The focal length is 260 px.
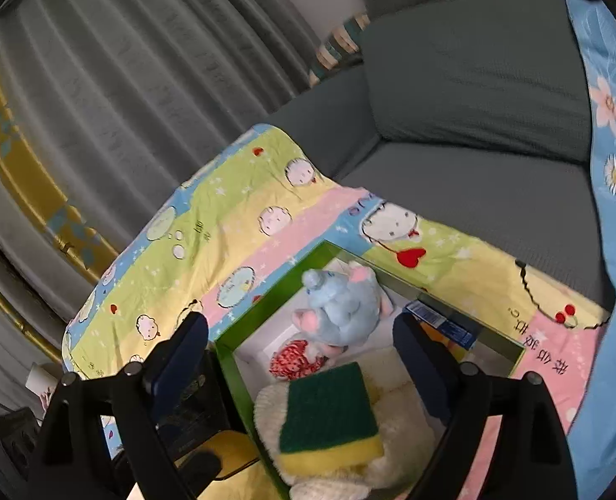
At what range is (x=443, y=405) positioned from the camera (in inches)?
2.46

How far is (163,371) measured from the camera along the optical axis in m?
0.068

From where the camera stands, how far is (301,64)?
959mm

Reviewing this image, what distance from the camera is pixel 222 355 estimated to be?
28.3 cm

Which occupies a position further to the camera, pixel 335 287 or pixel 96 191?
pixel 96 191

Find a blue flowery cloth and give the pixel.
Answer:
(607,139)

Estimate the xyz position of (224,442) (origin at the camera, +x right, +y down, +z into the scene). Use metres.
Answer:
(-0.079, 0.186, 0.188)

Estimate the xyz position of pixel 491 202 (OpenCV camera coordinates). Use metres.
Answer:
(0.281, -0.072, 0.319)

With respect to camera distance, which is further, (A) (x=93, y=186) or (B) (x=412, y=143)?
(A) (x=93, y=186)

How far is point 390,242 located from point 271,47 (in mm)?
1076

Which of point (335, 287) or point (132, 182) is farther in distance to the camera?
point (132, 182)

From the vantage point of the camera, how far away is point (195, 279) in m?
0.568

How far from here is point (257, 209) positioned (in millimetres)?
578

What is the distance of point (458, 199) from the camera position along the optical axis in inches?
14.27

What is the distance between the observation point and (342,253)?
308 millimetres

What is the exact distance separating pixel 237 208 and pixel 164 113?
0.641 metres

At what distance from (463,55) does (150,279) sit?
0.853 metres

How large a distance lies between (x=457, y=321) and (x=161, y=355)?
203mm
